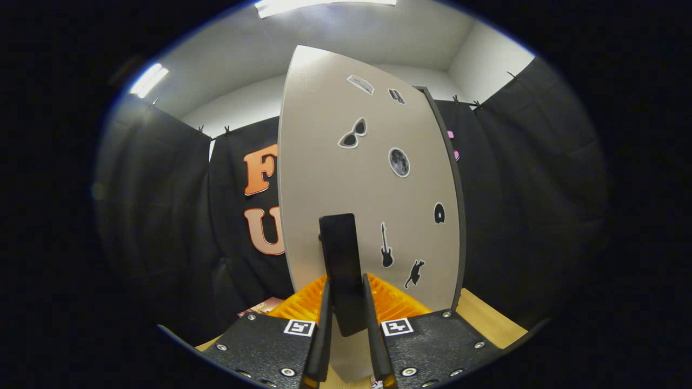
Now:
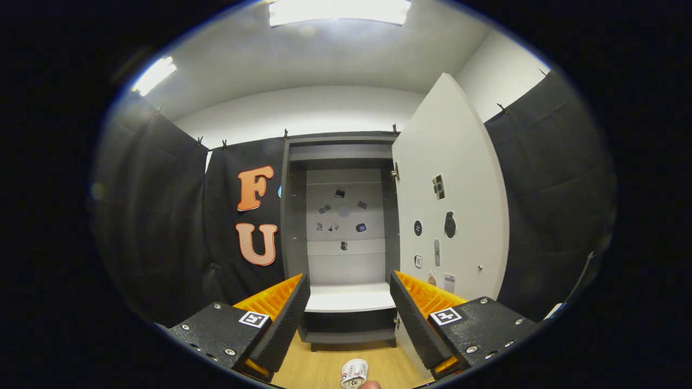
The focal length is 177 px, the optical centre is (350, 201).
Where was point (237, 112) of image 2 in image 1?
[238, 100]
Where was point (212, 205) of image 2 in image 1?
[218, 193]
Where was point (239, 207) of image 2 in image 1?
[246, 192]
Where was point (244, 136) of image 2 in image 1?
[247, 120]
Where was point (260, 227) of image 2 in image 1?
[271, 210]
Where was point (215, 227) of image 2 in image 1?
[223, 217]
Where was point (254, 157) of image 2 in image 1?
[259, 138]
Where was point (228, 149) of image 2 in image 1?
[232, 134]
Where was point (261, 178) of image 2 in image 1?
[269, 157]
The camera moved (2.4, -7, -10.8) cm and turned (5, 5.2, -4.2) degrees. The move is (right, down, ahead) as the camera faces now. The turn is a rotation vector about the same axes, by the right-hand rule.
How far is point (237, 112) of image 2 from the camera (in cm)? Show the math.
Same point in image 1: (238, 100)
Lens distortion: too large to triangulate
Estimated depth ≈ 128.2 cm
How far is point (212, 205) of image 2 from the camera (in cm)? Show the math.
Same point in image 1: (218, 193)
Lens distortion: too large to triangulate
Estimated depth ≈ 89.6 cm
